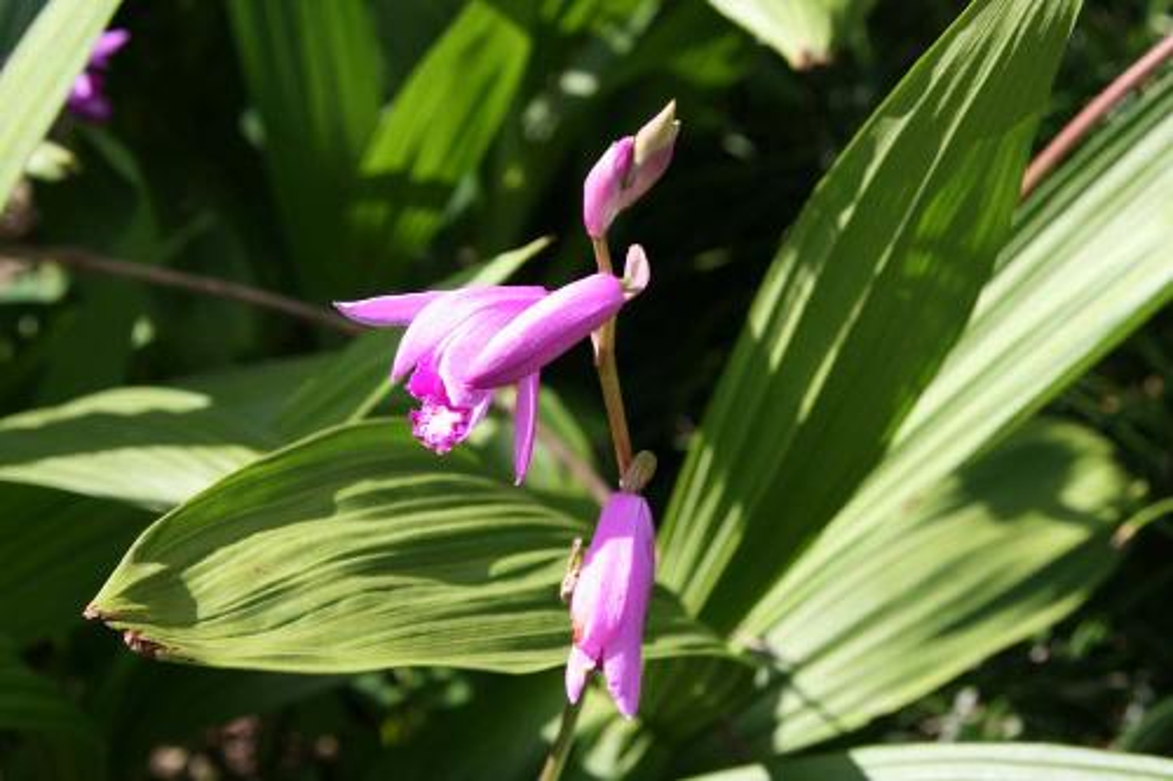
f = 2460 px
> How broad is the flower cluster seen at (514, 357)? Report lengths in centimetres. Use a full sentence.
A gripper closing on the flower cluster seen at (514, 357) needs an opening of about 4.3 centimeters.
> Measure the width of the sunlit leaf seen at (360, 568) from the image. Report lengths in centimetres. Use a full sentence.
The breadth of the sunlit leaf seen at (360, 568) is about 4.1 centimeters.
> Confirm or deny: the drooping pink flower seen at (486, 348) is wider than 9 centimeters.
No.
